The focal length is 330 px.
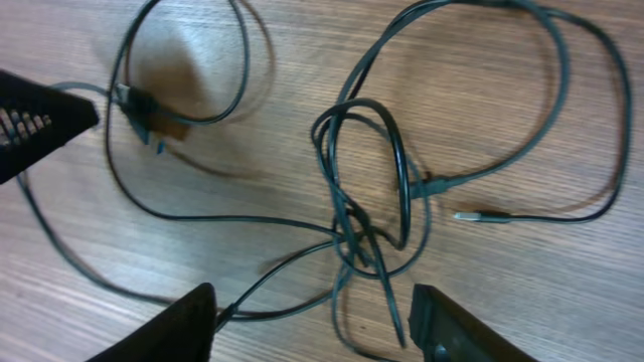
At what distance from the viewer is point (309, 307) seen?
244 mm

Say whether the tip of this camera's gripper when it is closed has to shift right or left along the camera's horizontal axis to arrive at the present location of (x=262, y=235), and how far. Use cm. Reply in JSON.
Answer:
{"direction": "left", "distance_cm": 4.2}

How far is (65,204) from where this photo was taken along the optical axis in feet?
0.901

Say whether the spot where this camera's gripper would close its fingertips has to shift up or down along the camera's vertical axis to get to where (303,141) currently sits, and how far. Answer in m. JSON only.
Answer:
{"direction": "up", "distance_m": 0.062}

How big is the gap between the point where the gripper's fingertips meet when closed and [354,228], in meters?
0.136

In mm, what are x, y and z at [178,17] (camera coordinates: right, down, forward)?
(-99, -115, 230)

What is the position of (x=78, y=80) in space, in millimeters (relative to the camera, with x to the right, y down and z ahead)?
(-188, -78, 253)

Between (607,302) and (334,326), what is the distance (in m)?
0.178

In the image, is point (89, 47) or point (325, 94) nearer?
point (325, 94)

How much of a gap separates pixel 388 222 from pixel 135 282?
0.216 m

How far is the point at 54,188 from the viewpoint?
0.274m

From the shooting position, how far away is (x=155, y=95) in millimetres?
242

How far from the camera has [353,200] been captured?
0.739 feet

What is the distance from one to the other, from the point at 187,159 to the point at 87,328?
0.192 m

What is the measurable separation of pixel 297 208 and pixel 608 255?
199 mm

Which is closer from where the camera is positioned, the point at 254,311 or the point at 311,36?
the point at 311,36

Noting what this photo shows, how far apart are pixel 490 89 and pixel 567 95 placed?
0.042 meters

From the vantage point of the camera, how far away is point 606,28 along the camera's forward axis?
0.596 feet

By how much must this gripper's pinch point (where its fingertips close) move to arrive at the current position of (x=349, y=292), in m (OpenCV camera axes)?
(0.023, 0.046, 0.142)

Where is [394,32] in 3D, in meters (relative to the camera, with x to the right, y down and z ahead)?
(0.048, -0.092, 0.203)

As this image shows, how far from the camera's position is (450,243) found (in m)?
0.217

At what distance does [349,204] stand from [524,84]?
13.0 cm

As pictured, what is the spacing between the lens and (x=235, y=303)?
0.839ft

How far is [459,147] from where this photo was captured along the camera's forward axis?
207mm

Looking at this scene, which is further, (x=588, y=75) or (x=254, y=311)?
(x=254, y=311)

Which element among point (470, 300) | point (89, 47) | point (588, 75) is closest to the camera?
point (588, 75)

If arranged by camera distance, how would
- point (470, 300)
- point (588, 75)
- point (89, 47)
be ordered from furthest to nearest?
1. point (89, 47)
2. point (470, 300)
3. point (588, 75)
